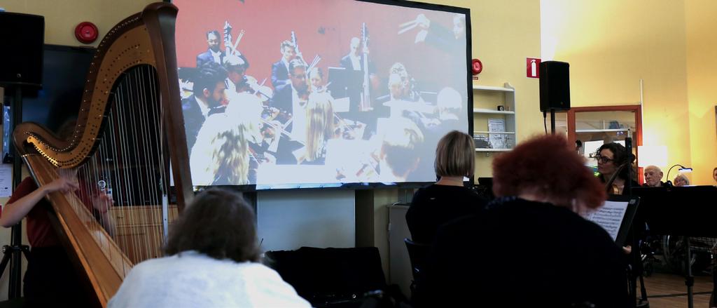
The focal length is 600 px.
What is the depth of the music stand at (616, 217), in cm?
261.1
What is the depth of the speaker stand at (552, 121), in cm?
555.5
